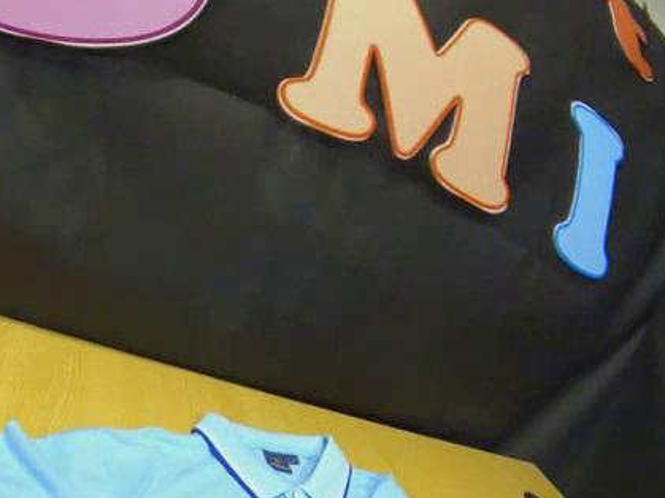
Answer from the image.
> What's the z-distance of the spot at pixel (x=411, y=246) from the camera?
I'd estimate 603 millimetres.
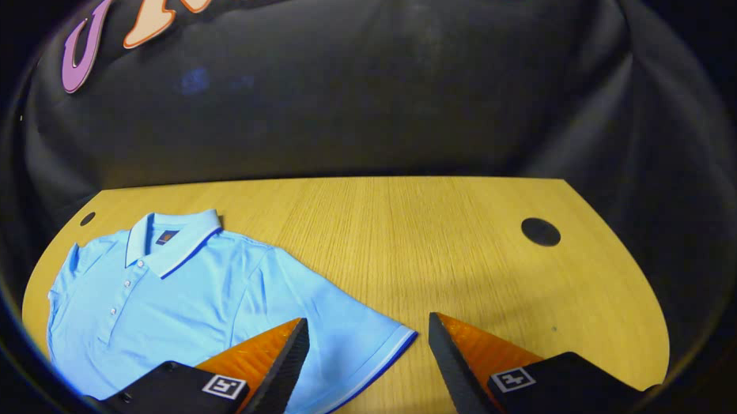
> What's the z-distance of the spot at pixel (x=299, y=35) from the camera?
I'd estimate 252 millimetres.
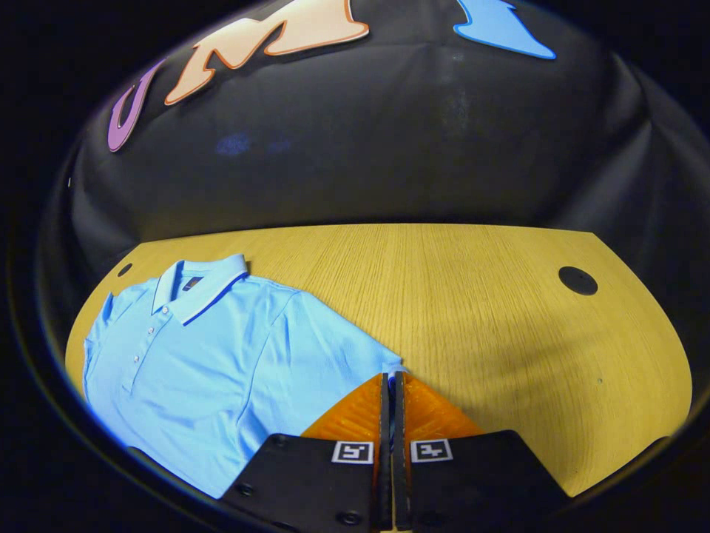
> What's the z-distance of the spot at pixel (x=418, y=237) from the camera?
I'd estimate 315 millimetres.
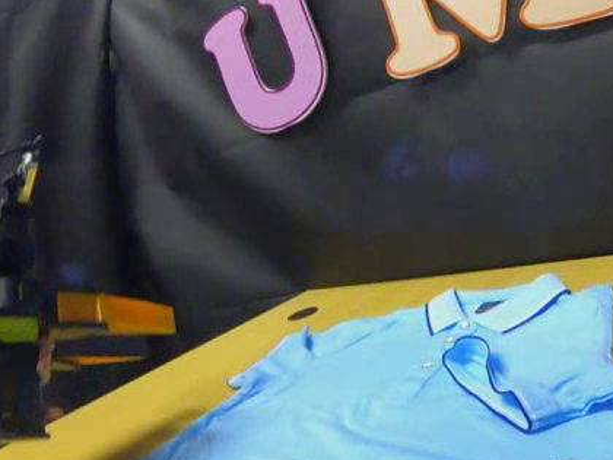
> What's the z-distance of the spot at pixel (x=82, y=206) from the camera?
I'd estimate 1016 millimetres.
